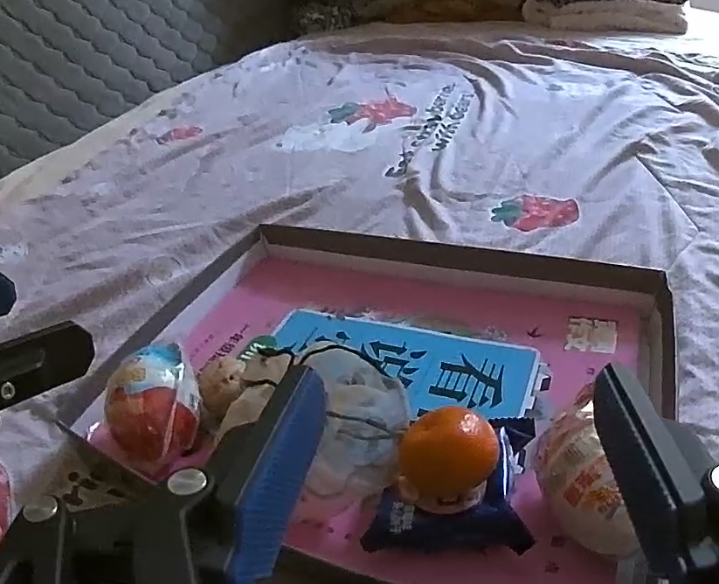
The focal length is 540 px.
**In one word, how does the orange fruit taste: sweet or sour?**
Unknown

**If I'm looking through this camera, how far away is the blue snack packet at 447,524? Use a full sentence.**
Relative to the camera, the blue snack packet at 447,524 sits at a depth of 19.7 centimeters.

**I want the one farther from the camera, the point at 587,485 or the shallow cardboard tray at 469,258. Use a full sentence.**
Comparing how far the point at 587,485 and the shallow cardboard tray at 469,258 are from the camera, the farther is the shallow cardboard tray.

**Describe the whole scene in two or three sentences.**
A shallow box with a pink bottom sits on a bed covered by a pale pink sheet with strawberry prints. It holds an orange fruit, a dark blue packet, a pale bag with dark cords and some rounded wrapped items, near a blue panel with large Chinese characters. Dark gripper fingers with blue pads reach in from the bottom of the view.

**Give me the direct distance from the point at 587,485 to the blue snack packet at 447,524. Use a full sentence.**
The actual distance between the point at 587,485 and the blue snack packet at 447,524 is close to 5.7 centimeters.

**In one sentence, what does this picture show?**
A robot gripper is held over a shallow pink-bottomed box on a bed, with an orange fruit and several wrapped items inside.

